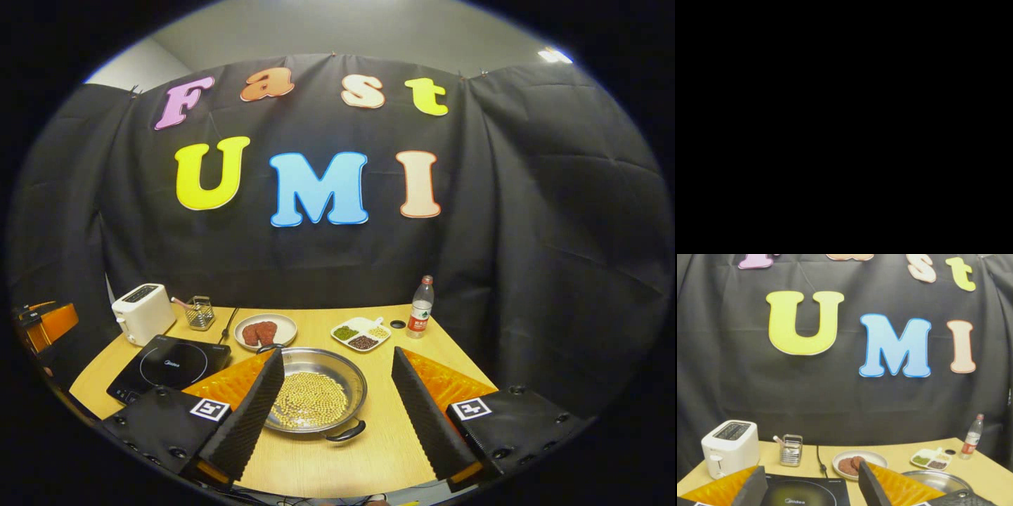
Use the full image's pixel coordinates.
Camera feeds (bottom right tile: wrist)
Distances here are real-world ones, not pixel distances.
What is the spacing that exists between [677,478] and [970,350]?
1.76 metres

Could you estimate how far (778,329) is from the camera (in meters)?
0.81

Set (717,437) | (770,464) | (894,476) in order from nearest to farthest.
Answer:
(894,476) → (717,437) → (770,464)

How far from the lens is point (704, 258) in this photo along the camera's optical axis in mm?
672

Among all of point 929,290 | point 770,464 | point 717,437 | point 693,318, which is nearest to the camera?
point 717,437

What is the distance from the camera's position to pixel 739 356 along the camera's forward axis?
2.597ft

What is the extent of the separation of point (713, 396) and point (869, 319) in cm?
84.8

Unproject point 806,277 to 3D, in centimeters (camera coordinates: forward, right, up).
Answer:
(81.1, -16.8, 55.6)

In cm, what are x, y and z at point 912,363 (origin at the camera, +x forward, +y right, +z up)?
(92.7, 33.5, 9.0)

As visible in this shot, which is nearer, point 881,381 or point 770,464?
point 770,464

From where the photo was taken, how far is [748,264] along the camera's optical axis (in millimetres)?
755

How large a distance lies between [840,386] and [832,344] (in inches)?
8.59

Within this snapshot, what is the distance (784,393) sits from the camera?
0.84 m

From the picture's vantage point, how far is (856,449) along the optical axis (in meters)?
0.87

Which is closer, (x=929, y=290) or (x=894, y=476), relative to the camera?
(x=894, y=476)

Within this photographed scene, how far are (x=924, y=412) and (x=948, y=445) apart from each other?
0.822ft

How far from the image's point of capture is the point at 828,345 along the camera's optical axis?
0.85 meters

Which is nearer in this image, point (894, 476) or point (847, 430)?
point (894, 476)

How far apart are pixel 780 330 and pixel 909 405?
29.24 inches

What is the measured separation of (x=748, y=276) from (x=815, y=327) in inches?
18.51

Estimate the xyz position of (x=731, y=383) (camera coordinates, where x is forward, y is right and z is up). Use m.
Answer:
(0.795, -0.518, -0.022)

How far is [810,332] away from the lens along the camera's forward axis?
84.3 centimetres

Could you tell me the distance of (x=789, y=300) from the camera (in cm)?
81.0
